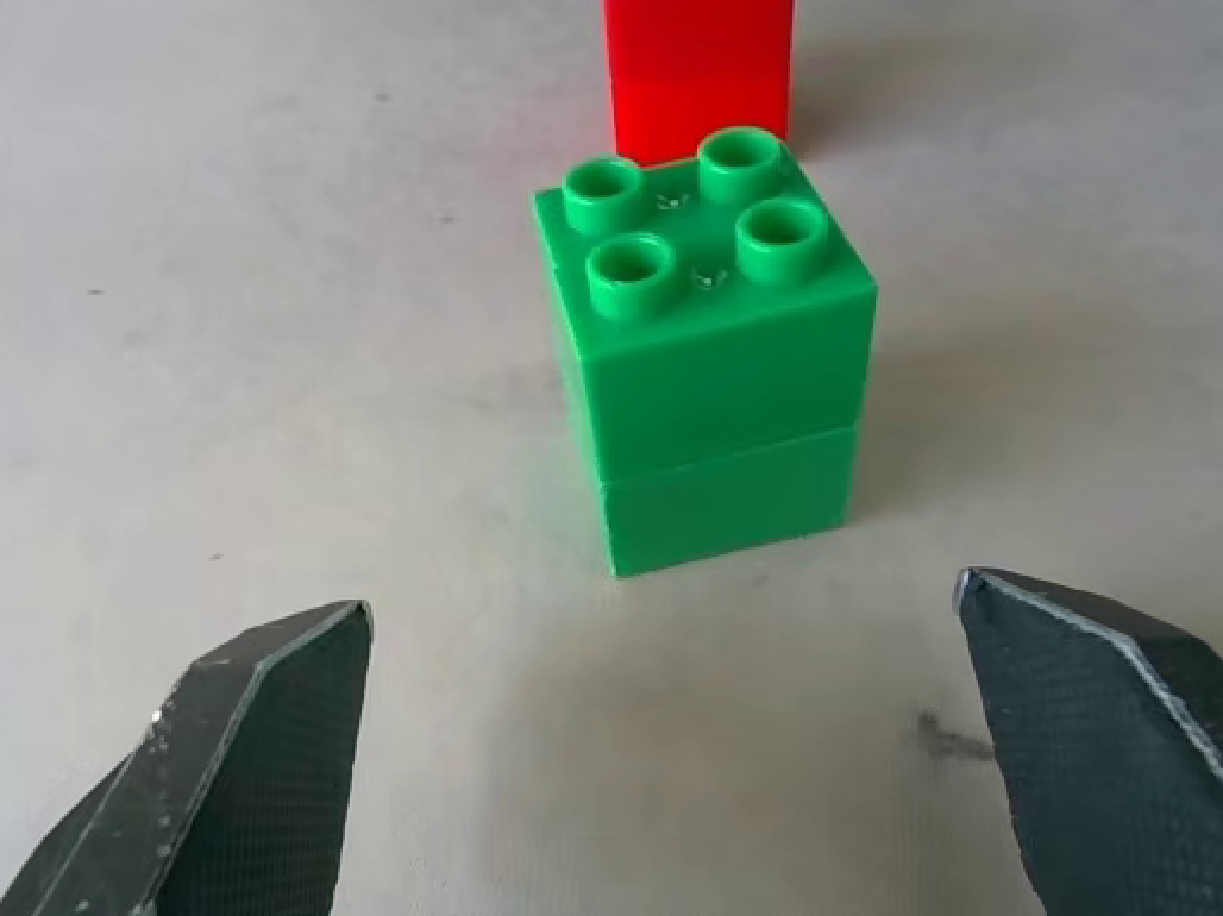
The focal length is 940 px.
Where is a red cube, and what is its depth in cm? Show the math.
Position in the image: (698, 74)
Edge pixels: (610, 82), (788, 82)
Apparent size = 788 − 610 = 178 px
Actual size ≈ 3.0 cm
Distance = focal length × actual size ÷ apparent size = 940 × 3.0 ÷ 178 = 15.8 cm
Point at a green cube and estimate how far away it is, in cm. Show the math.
Position in the image: (712, 384)
Edge pixels: (560, 330), (860, 261)
Apparent size = √((860 − 560)² + (330 − 261)²) = 308 px
Actual size ≈ 3.4 cm
Distance = focal length × actual size ÷ apparent size = 940 × 3.4 ÷ 308 = 10.4 cm
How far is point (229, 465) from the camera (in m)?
0.15
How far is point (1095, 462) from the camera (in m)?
0.13
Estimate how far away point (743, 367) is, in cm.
10.6
